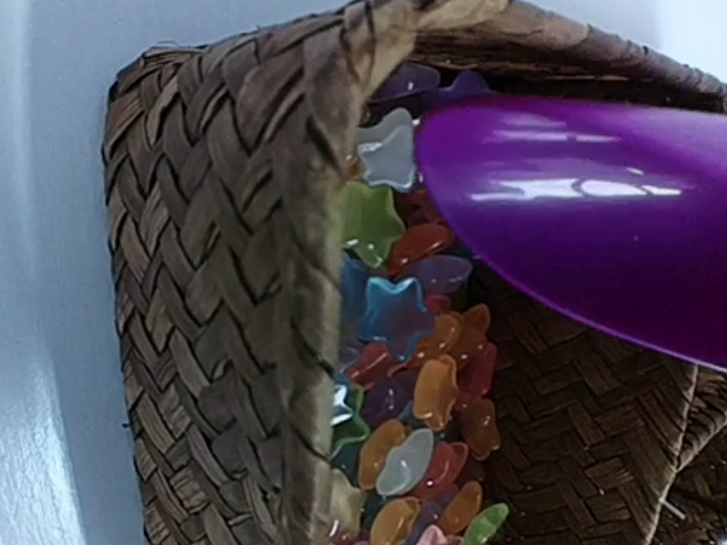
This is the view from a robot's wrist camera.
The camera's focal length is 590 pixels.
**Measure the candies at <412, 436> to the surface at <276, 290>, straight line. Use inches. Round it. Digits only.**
4

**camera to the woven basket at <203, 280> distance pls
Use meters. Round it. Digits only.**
0.08

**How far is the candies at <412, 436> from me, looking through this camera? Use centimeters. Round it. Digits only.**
15

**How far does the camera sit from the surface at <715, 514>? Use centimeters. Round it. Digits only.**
24

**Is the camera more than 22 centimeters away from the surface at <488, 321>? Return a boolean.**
false

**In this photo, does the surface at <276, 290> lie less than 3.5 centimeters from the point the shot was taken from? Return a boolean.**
false

